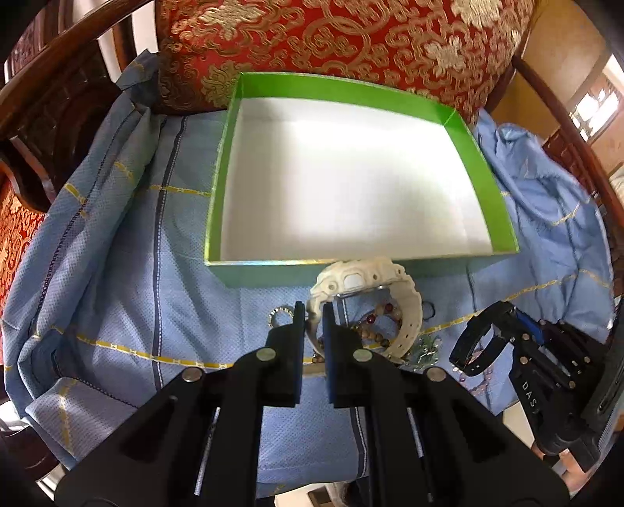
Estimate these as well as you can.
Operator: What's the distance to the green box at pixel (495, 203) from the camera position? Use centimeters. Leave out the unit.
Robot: 20.1
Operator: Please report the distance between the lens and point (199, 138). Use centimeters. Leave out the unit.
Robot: 23.7
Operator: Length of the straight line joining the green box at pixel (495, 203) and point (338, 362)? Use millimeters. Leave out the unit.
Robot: 245
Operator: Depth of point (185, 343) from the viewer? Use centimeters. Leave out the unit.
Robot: 16.2
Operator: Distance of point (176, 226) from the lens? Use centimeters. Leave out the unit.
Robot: 19.6
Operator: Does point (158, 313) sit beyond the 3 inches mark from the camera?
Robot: Yes.
